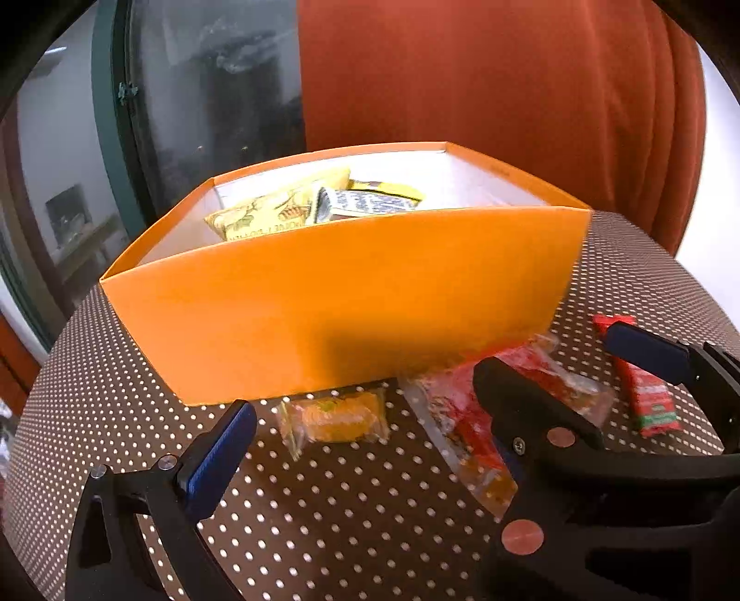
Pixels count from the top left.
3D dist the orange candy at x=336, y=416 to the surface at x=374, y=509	2.2 inches
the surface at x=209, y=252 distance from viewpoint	4.0 inches
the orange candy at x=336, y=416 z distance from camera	5.9 inches
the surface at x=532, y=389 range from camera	2.7 inches
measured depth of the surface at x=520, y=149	14.3 inches
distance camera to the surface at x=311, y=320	5.5 inches
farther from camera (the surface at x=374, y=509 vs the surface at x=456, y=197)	The surface at x=456, y=197
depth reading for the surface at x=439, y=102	12.0 inches
